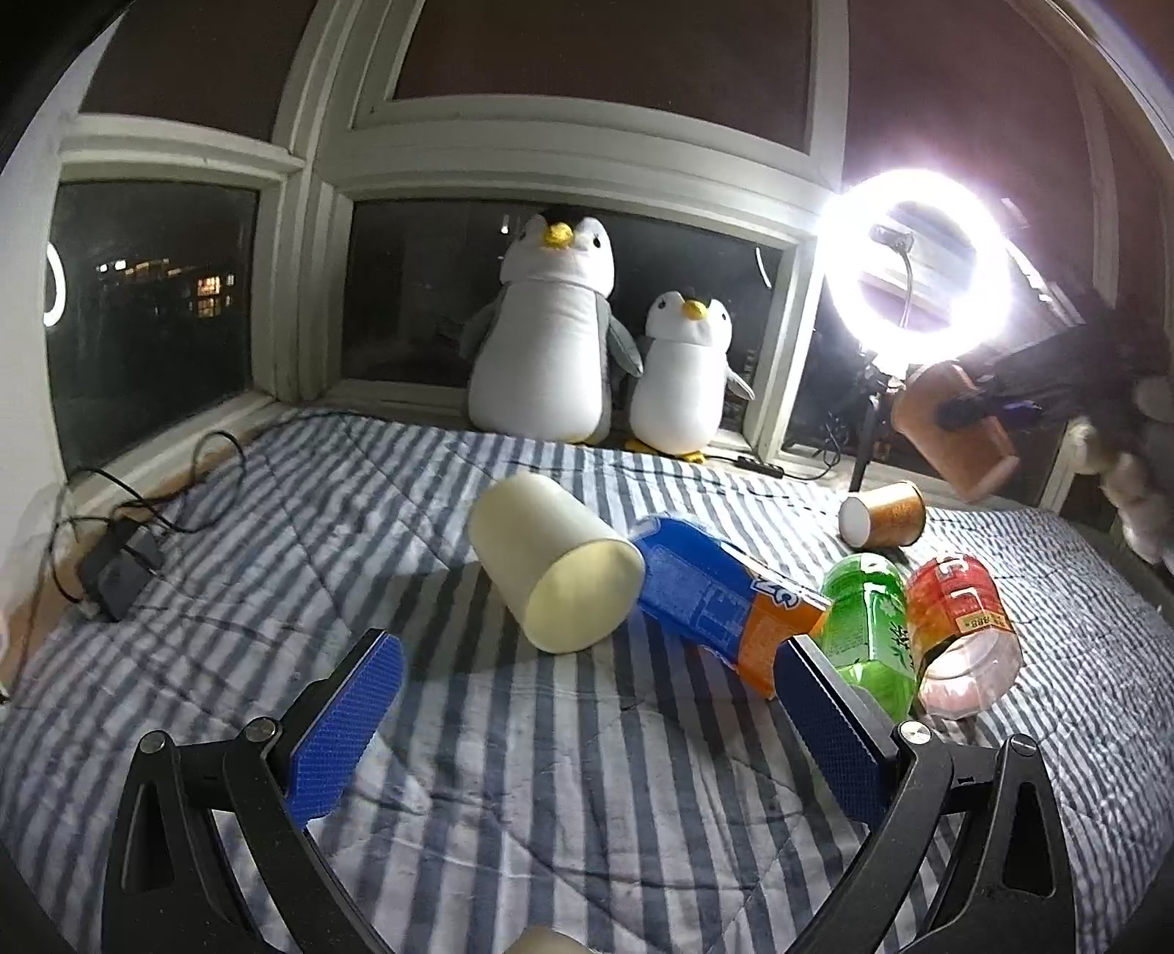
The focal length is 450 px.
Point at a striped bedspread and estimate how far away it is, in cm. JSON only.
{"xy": [613, 793], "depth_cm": 16.3}
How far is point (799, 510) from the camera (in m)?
0.453
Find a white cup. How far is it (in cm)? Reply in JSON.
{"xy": [569, 577], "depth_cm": 21.4}
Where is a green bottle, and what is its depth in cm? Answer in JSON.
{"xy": [862, 641], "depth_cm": 19.4}
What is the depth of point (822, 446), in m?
0.591
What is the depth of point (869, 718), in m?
0.070
